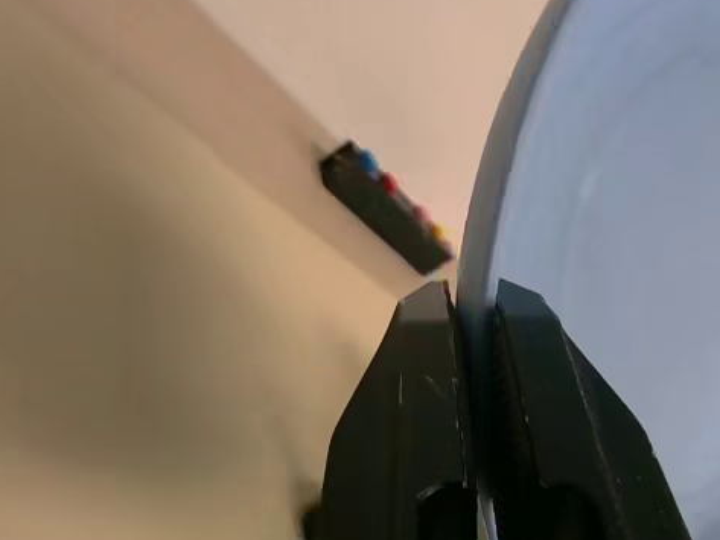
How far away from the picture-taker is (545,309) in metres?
0.079

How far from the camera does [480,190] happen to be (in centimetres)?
8.6

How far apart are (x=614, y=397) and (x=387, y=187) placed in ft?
1.799

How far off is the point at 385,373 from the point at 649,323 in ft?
0.299

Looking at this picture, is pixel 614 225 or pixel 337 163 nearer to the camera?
pixel 614 225

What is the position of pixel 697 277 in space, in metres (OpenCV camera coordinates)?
(0.084, 0.002, 0.144)

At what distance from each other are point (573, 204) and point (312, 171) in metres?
0.462

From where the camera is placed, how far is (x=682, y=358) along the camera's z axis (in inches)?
5.79

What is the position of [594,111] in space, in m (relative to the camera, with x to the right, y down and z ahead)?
(0.047, -0.032, 0.118)

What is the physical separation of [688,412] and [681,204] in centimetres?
5.7

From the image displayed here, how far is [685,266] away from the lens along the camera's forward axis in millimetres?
141

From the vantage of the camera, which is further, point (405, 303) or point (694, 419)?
point (694, 419)

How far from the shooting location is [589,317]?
0.125m

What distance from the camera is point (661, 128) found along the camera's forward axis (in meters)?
0.130

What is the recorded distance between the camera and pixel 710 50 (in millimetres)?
133

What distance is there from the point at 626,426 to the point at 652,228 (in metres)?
0.081

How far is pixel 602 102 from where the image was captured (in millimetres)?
119

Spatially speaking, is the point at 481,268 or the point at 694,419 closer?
the point at 481,268

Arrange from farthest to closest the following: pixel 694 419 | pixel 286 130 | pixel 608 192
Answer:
pixel 286 130, pixel 694 419, pixel 608 192

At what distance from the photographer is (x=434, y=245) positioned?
66.3 centimetres

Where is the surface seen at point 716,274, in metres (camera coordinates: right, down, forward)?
(0.092, 0.001, 0.148)

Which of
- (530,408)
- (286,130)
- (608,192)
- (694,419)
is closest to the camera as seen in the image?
(530,408)

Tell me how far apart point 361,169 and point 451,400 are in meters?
0.527
